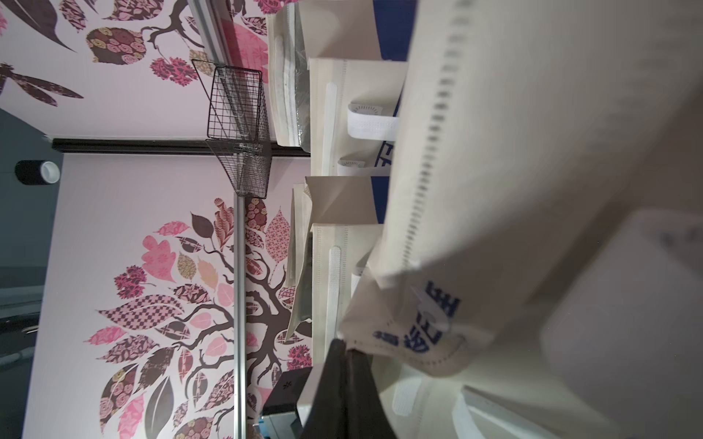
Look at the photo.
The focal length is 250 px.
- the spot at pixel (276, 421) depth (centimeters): 13.7
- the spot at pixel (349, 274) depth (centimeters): 22.1
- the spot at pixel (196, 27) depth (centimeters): 43.2
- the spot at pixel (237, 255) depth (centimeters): 72.7
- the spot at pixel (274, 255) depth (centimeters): 78.3
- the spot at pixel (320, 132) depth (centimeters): 26.1
